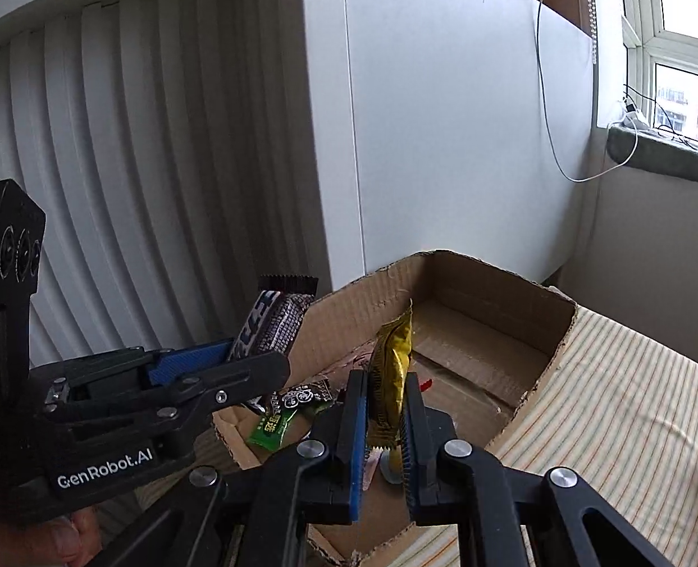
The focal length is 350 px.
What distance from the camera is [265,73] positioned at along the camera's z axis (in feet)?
0.823

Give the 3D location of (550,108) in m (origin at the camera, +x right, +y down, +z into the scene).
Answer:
(0.299, -0.272, 0.412)

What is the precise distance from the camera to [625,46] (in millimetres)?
726

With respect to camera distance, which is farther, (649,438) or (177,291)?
(177,291)

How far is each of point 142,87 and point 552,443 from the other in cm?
45.1

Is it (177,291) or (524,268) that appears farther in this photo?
(524,268)

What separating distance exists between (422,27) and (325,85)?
123 mm

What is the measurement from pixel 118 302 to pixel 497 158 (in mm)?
463

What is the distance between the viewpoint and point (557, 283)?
0.742m

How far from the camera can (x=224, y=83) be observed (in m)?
0.284

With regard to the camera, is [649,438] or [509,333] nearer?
[649,438]

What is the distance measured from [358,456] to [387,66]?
0.273m

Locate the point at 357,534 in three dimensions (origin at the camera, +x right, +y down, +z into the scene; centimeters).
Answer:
(0.2, 14.5, 16.1)

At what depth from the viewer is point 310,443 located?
0.078 metres

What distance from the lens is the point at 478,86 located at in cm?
30.9

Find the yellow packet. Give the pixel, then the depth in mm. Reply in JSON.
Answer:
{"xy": [391, 377], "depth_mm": 102}

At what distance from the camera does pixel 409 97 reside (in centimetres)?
26.6

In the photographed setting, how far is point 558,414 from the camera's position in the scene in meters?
0.216
